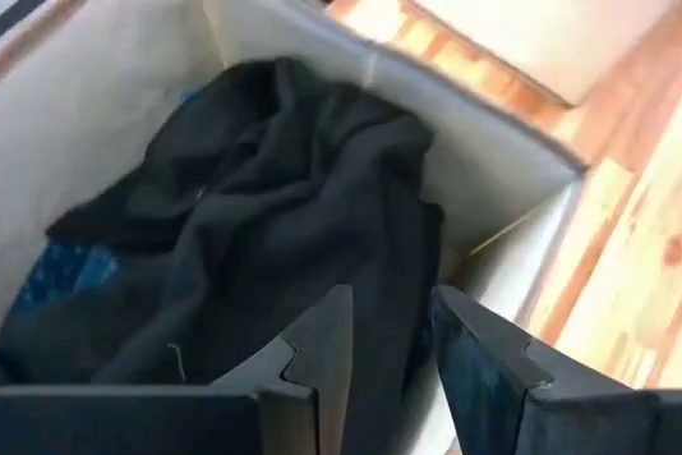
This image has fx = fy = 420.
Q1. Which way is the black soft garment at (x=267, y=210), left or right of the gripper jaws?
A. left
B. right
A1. A. left

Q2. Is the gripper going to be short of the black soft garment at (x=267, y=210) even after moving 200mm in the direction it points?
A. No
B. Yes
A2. A. No

